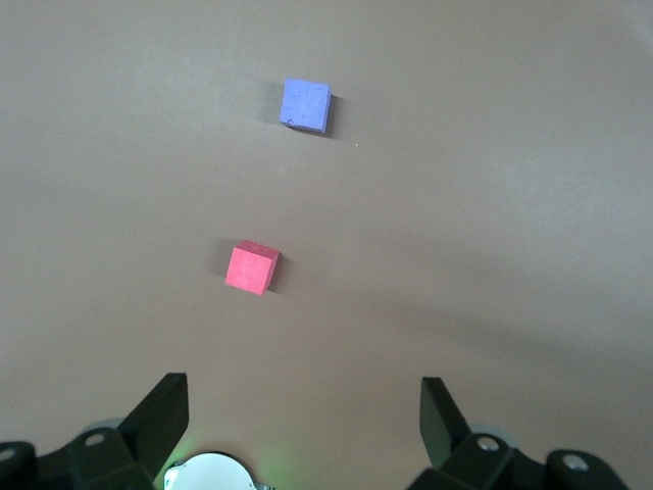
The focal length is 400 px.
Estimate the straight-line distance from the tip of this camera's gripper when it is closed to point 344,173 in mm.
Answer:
484

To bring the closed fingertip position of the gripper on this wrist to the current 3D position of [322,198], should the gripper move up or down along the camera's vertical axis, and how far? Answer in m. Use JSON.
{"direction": "up", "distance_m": 0.142}

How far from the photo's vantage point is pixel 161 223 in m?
0.643

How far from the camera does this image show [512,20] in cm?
55.8

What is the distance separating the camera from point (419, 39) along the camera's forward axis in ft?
1.866

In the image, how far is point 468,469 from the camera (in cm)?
9.4

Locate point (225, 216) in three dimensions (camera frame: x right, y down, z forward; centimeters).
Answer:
(-16.7, -5.2, 63.6)

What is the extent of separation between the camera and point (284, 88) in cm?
59.2

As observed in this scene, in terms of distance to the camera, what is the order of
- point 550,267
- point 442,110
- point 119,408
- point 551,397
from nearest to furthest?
1. point 442,110
2. point 550,267
3. point 551,397
4. point 119,408

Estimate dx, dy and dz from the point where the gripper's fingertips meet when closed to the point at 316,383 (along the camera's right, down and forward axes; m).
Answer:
(-0.012, 0.170, 0.522)

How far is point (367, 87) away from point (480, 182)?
22.3cm

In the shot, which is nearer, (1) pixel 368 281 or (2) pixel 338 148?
(2) pixel 338 148

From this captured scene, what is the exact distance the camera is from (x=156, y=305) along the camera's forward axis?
0.673m

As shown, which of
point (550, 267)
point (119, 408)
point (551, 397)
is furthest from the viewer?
point (119, 408)

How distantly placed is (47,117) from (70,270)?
24.8 cm

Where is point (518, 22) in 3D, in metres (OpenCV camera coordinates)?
(0.269, -0.322, 0.558)

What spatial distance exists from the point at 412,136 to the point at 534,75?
19.3 cm

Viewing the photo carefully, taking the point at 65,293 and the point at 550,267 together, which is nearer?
the point at 550,267

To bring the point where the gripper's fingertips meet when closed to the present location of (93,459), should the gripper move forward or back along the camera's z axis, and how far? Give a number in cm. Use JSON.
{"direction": "back", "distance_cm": 6.8}

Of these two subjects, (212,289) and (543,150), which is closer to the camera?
(543,150)

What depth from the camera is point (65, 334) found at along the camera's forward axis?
27.24 inches

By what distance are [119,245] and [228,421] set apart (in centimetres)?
36.2

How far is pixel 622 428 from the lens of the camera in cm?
67.2

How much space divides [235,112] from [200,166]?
0.329 ft

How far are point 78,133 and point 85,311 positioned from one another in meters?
0.300

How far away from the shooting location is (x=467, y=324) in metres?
0.650

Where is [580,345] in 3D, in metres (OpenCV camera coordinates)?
(0.413, 0.159, 0.647)
